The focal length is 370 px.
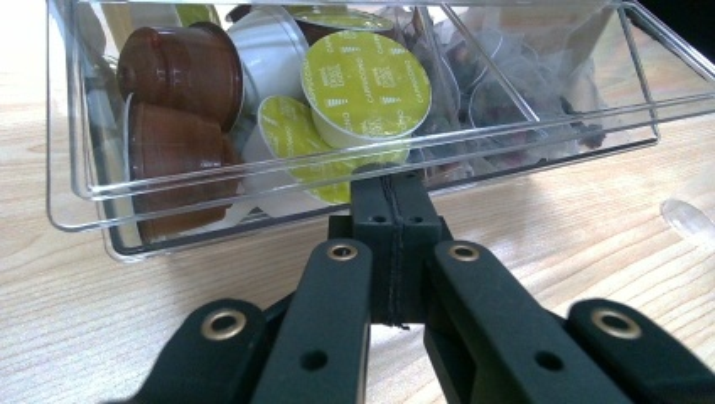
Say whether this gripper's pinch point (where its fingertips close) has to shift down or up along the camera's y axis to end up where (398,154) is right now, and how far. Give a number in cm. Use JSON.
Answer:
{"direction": "up", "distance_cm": 1.9}

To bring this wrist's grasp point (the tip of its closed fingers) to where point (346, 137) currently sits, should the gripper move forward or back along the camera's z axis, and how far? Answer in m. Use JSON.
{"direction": "forward", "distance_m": 0.024}

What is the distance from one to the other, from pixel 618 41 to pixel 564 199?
0.359 feet

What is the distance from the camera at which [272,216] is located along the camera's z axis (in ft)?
0.428

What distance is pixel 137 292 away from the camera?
171 millimetres

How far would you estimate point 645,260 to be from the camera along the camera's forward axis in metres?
0.248

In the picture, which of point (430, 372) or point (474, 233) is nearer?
point (430, 372)

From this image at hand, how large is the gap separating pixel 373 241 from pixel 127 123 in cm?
8.4

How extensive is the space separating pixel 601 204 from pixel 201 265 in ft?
0.911

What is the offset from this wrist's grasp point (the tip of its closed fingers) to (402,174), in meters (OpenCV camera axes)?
(0.005, -0.011, 0.011)

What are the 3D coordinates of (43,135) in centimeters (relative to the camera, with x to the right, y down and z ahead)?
(-18.1, -3.9, 20.9)

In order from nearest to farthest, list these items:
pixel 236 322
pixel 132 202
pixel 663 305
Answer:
pixel 236 322
pixel 132 202
pixel 663 305

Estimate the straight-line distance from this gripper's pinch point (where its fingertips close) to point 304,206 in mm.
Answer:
33

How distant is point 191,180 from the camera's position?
11.7 centimetres

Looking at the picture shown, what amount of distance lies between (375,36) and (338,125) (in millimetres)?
49

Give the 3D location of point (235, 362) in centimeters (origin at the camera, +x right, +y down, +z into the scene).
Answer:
(-1.8, 2.3, 5.2)

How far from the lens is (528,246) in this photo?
235mm

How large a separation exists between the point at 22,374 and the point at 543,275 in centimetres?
26.0

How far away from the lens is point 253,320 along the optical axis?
0.061 m

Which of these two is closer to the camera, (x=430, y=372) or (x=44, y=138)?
(x=430, y=372)

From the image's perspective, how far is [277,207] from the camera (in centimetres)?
13.1

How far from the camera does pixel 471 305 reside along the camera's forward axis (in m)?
0.062

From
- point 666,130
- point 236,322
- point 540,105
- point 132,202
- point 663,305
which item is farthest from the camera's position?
point 666,130

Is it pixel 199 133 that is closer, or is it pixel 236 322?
pixel 236 322

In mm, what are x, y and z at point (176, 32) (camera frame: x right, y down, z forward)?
(-71, -67, 143)

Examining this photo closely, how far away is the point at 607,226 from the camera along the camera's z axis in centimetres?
26.1

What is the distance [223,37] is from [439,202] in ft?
0.517
